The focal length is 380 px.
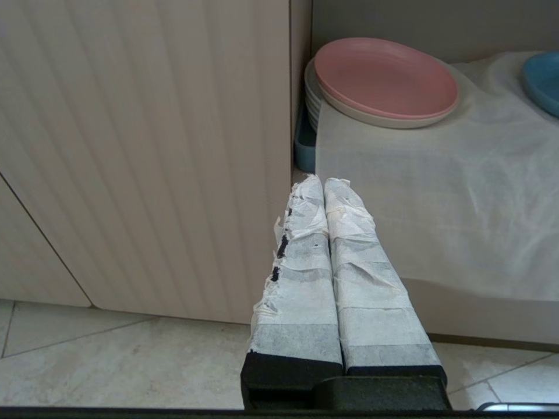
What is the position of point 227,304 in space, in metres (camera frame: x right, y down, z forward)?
(-0.094, 0.177, 0.708)

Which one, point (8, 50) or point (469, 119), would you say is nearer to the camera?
point (8, 50)

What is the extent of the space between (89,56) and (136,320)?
593 mm

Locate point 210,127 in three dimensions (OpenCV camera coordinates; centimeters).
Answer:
(-7.7, -9.2, 43.1)

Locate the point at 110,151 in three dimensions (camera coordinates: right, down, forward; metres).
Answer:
(-0.207, -0.072, 0.474)

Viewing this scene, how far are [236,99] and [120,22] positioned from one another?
0.126 metres

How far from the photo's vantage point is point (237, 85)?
39.1 cm

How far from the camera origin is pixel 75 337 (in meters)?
0.801

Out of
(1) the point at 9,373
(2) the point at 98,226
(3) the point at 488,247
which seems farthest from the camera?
(1) the point at 9,373

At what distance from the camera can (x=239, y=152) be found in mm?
451

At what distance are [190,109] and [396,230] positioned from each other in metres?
0.311

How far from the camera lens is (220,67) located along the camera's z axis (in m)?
0.379

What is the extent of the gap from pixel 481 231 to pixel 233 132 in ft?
1.140

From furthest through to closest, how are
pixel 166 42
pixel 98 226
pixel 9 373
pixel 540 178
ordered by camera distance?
1. pixel 9 373
2. pixel 98 226
3. pixel 540 178
4. pixel 166 42

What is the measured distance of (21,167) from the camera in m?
0.517

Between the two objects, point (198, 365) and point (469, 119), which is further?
point (198, 365)

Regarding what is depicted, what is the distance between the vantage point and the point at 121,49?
37.9 centimetres

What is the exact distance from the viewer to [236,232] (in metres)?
0.557

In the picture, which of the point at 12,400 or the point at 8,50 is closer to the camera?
the point at 8,50

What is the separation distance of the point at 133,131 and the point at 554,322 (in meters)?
0.748

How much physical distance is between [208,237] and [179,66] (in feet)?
0.863

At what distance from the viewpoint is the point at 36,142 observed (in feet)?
1.581

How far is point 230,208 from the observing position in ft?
1.712
